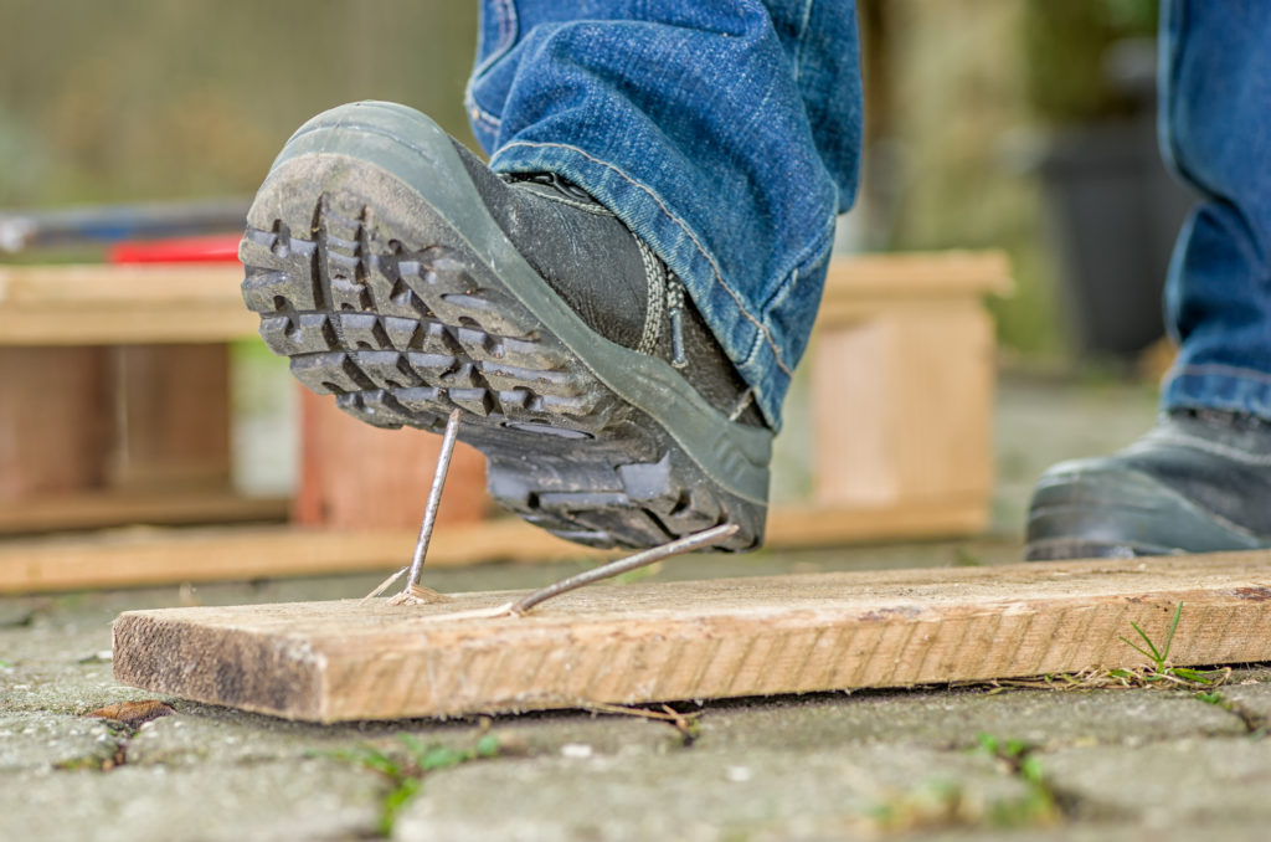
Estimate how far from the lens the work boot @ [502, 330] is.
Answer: approx. 88.4 cm
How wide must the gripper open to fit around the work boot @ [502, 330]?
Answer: approx. 13.2 cm
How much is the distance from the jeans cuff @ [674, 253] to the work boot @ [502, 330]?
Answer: approx. 10.9 cm
